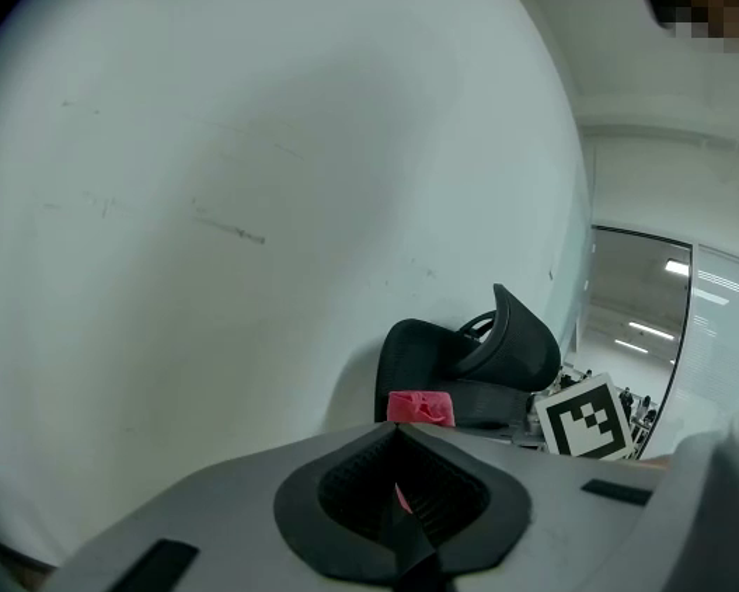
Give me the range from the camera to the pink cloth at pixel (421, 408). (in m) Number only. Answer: 0.193
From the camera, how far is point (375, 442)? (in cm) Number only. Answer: 7.5
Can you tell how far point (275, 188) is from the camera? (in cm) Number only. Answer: 21.8
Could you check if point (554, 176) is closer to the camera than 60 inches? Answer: yes
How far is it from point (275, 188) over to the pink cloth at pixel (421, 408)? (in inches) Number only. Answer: 11.1
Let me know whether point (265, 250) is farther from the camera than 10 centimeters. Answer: yes
